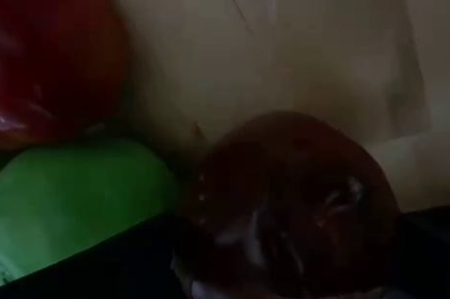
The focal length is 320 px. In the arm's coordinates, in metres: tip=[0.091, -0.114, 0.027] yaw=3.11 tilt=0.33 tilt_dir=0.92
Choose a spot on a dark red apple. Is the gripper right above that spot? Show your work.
Dark red apple: pixel (284, 226)
Spot straight below the gripper: (292, 230)
Gap right in the image ≈ -0.002 m
Gap up in the image ≈ 0.018 m
Image right, in the arm's axes = (cos(yaw), sin(yaw)) = (cos(3.11), sin(3.11)) = (-1.000, 0.032)
Image up, in the arm's axes = (-sin(yaw), cos(yaw)) = (-0.032, -1.000)
Move = gap right × image right + gap up × image up = -0.002 × (-1.000, 0.032) + 0.018 × (-0.032, -1.000) = (0.001, -0.018) m
Target = tip + move = (0.091, -0.114) + (0.001, -0.018) = (0.092, -0.132) m
Distance to move = √(0.001² + (-0.018)²) = 0.018 m
Lined up (within 0.02 m)? 0.018 < 0.02, so yes
